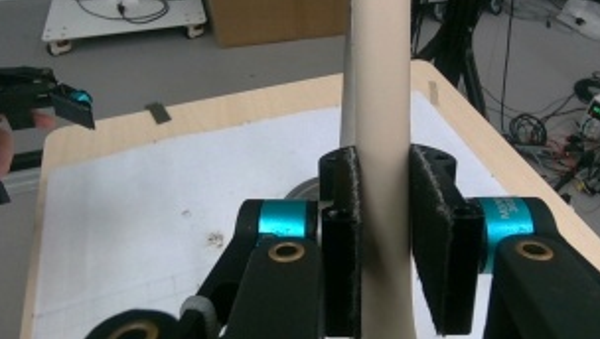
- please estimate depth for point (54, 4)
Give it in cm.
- 209.3 centimetres
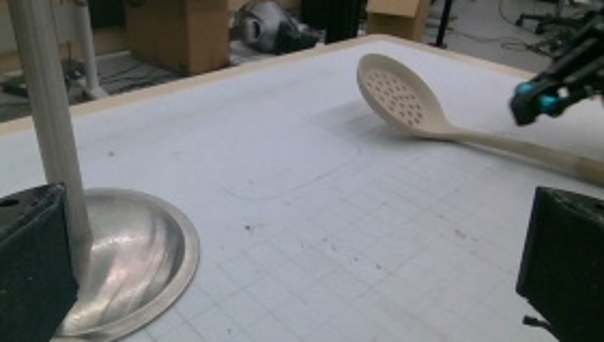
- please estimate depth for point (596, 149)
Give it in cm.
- 48.1 centimetres
